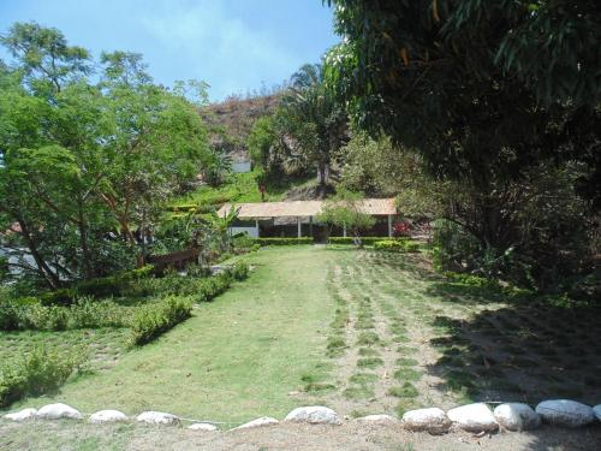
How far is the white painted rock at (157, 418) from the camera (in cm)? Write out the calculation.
Edges: (136, 416), (179, 419)
True size ~ 38.8 cm
Apparent size = sqrt((179 - 136)**2 + (419 - 416)**2) = 43 px
Focal length ~ 480 px
Distance = focal length * true size / apparent size = 480 * 38.8 / 43 = 433.1 cm
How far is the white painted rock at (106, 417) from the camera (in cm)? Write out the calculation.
Edges: (88, 419), (127, 416)
True size ~ 36.0 cm
Apparent size = sqrt((127 - 88)**2 + (419 - 416)**2) = 39 px
Distance = focal length * true size / apparent size = 480 * 36.0 / 39 = 443.1 cm
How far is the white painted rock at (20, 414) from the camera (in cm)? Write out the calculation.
Edges: (4, 418), (37, 410)
True size ~ 32.1 cm
Apparent size = sqrt((37 - 4)**2 + (418 - 410)**2) = 34 px
Distance = focal length * true size / apparent size = 480 * 32.1 / 34 = 453.2 cm
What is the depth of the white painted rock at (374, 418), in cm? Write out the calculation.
Edges: (357, 418), (396, 418)
True size ~ 34.2 cm
Apparent size = 396 - 357 = 39 px
Distance = focal length * true size / apparent size = 480 * 34.2 / 39 = 420.9 cm
